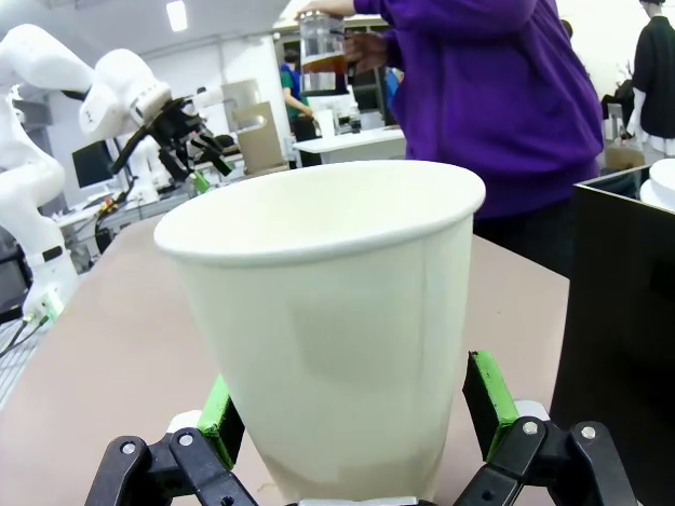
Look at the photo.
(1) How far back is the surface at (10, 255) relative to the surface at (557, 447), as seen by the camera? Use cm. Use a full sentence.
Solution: The surface at (10, 255) sits deeper in the scene than the surface at (557, 447), by 223.7 cm.
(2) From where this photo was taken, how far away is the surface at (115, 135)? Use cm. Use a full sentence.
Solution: The distance from the camera to the surface at (115, 135) is 67.0 cm.
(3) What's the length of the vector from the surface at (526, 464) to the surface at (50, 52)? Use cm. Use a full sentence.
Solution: A straight line from the surface at (526, 464) to the surface at (50, 52) would be 94.5 cm long.
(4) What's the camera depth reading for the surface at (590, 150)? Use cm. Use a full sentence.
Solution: Relative to the camera, the surface at (590, 150) sits at a depth of 45.5 cm.
